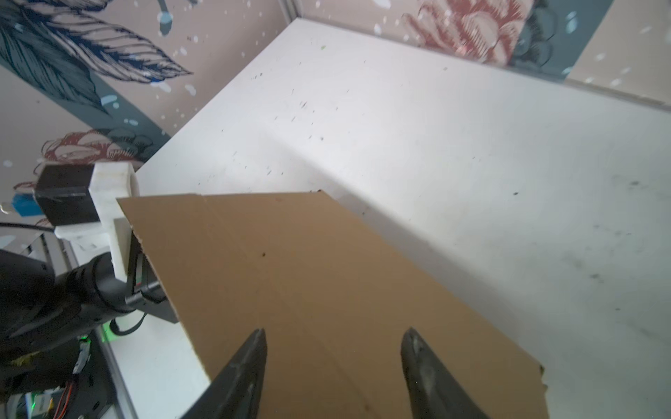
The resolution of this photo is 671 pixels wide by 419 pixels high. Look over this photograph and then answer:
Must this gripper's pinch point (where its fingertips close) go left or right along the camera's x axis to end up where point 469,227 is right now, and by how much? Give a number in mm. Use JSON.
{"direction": "right", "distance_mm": 173}

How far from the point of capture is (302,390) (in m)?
0.103

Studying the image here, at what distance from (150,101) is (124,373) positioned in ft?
1.632

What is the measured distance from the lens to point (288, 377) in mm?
104

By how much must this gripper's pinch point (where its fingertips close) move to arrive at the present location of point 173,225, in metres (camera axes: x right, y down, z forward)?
(-0.103, -0.039, 0.058)

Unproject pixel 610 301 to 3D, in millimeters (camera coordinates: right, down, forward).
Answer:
(280, 91, 239)

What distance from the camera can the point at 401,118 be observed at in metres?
0.401

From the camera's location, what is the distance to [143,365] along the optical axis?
1.076 feet

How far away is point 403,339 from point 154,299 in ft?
0.697

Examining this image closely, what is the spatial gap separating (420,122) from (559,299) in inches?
10.98

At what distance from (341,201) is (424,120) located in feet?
0.615

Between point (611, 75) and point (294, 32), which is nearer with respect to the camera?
point (611, 75)

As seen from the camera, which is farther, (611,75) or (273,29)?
(273,29)

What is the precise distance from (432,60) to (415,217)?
300 mm

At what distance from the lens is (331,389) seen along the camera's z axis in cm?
10.9

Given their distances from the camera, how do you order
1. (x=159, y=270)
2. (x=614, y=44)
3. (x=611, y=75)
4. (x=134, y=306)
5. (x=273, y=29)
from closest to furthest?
(x=159, y=270), (x=134, y=306), (x=614, y=44), (x=611, y=75), (x=273, y=29)

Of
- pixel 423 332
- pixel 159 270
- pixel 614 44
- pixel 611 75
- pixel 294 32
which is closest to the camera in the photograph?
pixel 159 270

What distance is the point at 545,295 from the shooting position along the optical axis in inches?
9.97

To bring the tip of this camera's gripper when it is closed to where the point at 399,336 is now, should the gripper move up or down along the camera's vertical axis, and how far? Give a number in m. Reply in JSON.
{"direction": "down", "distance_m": 0.030}

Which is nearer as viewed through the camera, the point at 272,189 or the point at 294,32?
the point at 272,189

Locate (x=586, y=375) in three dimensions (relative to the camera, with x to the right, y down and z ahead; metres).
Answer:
(0.237, 0.149, 0.221)

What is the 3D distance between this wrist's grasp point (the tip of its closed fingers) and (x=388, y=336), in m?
0.073

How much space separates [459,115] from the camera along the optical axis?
376 mm

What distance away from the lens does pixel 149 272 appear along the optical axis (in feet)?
0.656

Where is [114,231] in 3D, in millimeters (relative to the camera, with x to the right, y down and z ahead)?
(-161, 18, 172)

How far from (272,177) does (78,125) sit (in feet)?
1.351

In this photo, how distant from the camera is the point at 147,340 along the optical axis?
1.122ft
